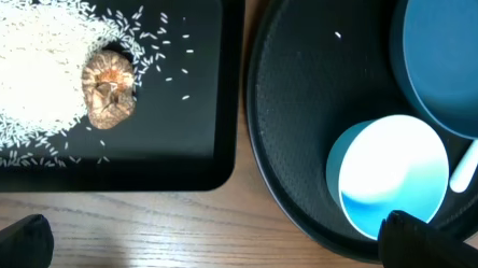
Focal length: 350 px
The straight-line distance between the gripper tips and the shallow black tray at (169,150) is 0.23m.
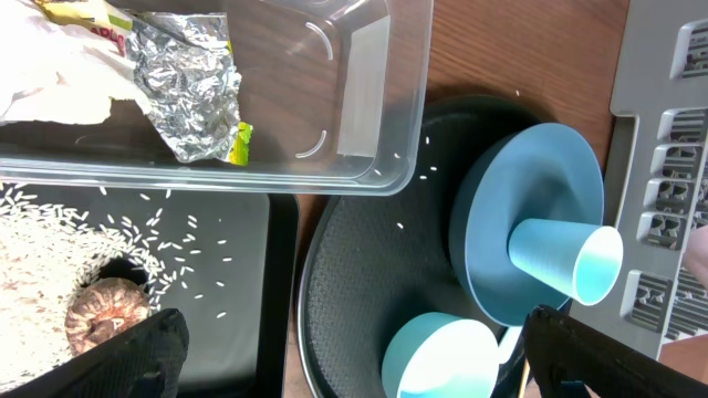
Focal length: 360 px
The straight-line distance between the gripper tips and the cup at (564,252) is 0.30m.
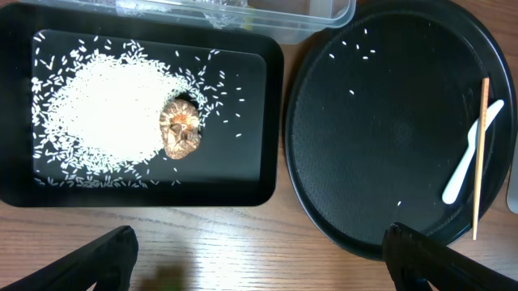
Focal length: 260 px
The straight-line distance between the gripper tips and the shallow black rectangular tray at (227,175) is 0.23m.
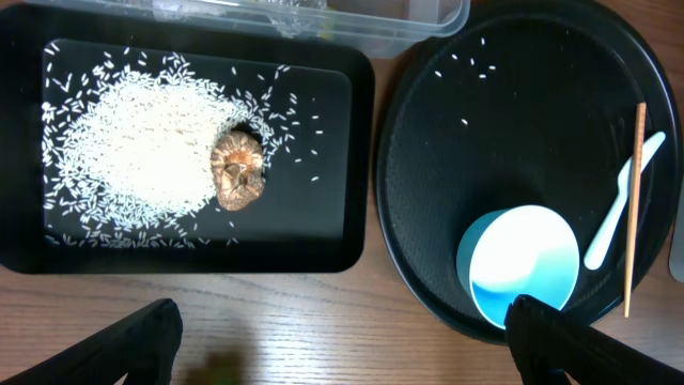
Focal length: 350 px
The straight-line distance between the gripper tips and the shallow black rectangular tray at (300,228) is 0.23m.
